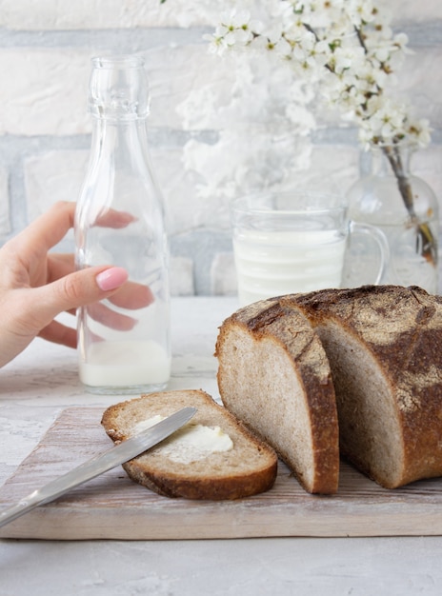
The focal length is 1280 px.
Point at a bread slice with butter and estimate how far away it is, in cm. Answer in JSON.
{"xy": [193, 448], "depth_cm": 68.6}
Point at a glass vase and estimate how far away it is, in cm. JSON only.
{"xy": [396, 221], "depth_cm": 94.2}
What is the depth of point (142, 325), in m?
0.830
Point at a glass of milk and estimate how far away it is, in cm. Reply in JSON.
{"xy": [293, 244], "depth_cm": 87.1}
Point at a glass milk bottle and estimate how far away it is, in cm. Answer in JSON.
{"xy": [121, 239], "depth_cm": 81.6}
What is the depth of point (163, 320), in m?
0.833
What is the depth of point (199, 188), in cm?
102.7
